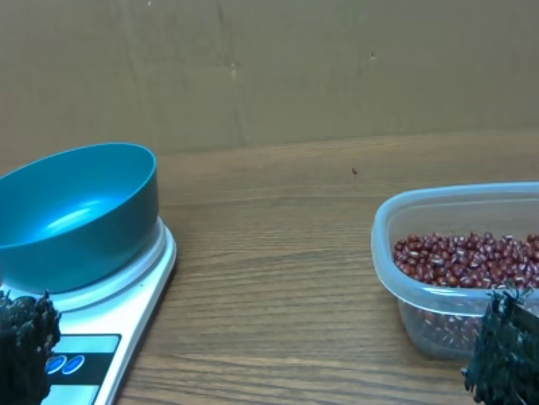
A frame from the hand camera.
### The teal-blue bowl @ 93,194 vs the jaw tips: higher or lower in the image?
Higher.

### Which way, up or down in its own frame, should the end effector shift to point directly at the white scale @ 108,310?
Down.

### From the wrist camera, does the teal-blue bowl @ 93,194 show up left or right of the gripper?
Left.

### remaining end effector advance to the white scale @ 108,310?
Approximately 18.9 cm.

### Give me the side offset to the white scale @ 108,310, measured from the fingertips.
Left 12.9 cm.

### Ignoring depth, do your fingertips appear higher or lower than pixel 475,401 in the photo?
Higher.

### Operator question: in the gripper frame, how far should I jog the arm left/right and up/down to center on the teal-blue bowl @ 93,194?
Left 18.3 cm; down 14.4 cm.

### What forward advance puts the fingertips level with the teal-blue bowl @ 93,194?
Approximately 31.6 cm.

